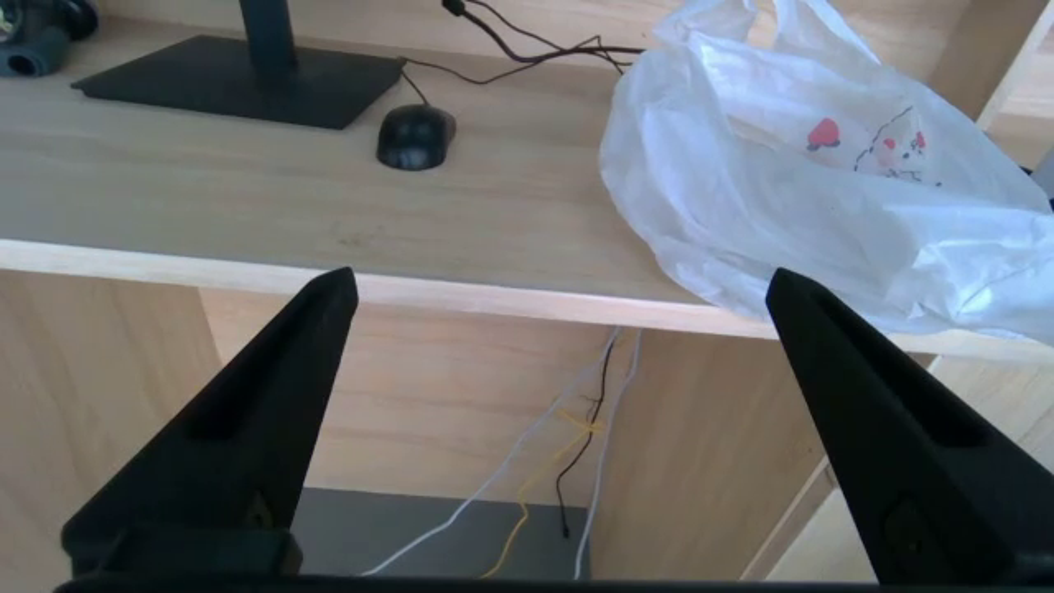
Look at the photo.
Q1. how far between the bag at [792, 162] and the black mouse at [419, 126]
A1. 265 mm.

Q2. Tell me how wide the black mouse is.
A2. 50 mm.

